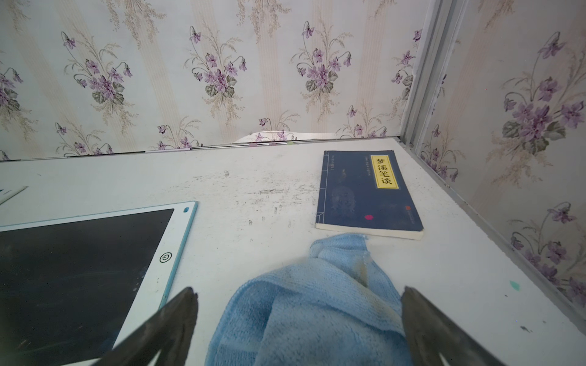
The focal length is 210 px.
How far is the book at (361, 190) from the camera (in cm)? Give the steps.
Real span ≈ 12.9 cm
Edge pixels: (320, 186), (410, 195)
Span in pixels = √((410 − 320)² + (195 − 186)²) = 90 px
Depth = focal length × real span ÷ span in pixels = 210 × 12.9 ÷ 90 = 30.1 cm
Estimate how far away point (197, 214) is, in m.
0.29
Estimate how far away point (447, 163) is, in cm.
40.4
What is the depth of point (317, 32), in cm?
42.5
